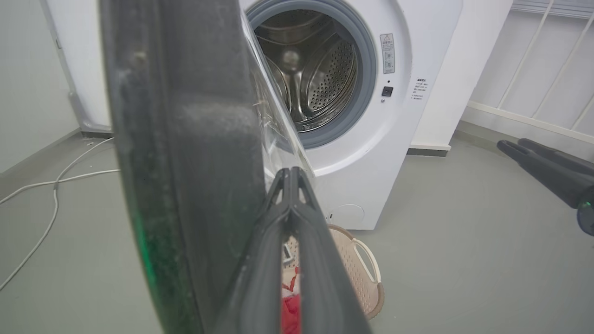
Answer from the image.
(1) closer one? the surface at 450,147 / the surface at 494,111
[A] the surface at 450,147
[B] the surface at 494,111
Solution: A
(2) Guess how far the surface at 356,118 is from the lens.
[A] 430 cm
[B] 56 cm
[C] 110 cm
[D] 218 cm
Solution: B
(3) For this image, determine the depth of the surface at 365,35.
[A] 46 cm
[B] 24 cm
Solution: A
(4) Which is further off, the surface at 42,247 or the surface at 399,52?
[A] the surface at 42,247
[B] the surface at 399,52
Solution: A
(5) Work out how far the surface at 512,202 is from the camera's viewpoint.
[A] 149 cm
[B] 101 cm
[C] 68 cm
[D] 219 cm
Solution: B
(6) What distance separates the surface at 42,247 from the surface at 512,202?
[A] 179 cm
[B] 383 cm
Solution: A
